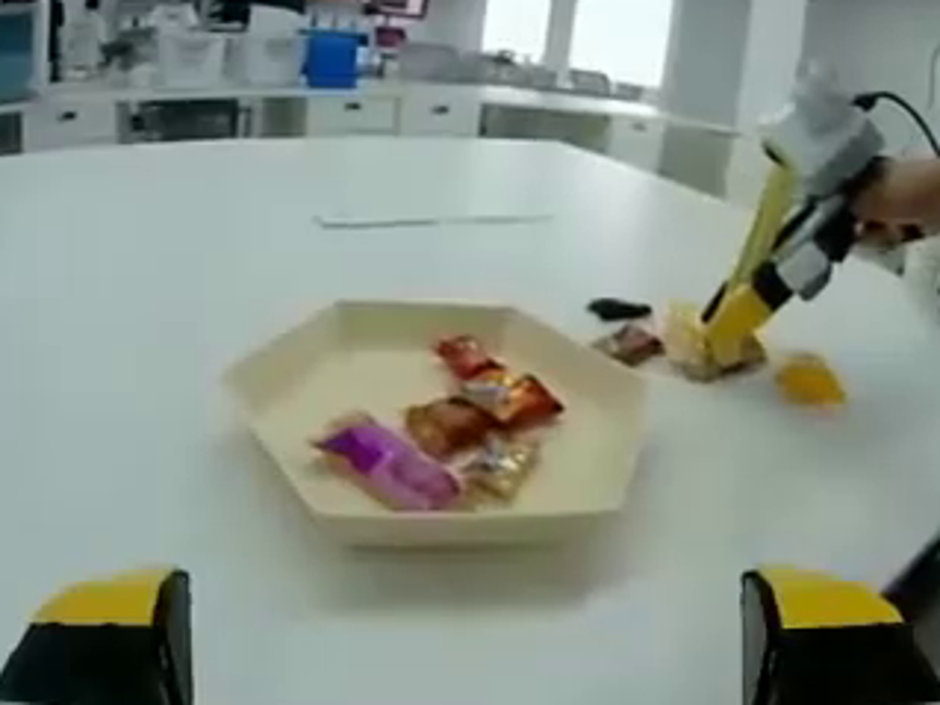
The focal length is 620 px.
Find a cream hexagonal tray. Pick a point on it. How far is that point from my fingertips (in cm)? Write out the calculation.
Where the fingertips would meet: at (453, 547), depth ≈ 12.4 cm
Cream hexagonal tray: at (360, 355), depth ≈ 37.6 cm
Forward = object depth - fingertip depth = 37.6 - 12.4 = 25.2 cm
Right of the fingertips ≈ -6.2 cm
Down from the fingertips ≈ -2.1 cm
Straight-line distance = √(forward² + right² + down²) = √(25.2² + (-6.2)² + (-2.1)²) = 26.0 cm
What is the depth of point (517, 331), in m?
0.395
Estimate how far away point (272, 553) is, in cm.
22.9
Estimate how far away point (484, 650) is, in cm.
19.8
